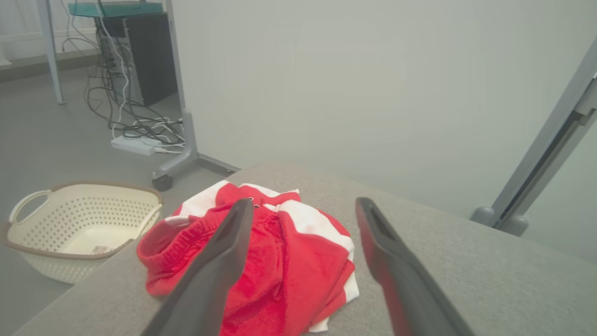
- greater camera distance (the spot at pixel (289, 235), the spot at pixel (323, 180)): spot at pixel (323, 180)
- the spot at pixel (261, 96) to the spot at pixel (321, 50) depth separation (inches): 6
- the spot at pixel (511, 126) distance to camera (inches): 20
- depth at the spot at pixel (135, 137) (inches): 50
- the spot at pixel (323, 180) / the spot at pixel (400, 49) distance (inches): 14
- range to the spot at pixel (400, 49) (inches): 22
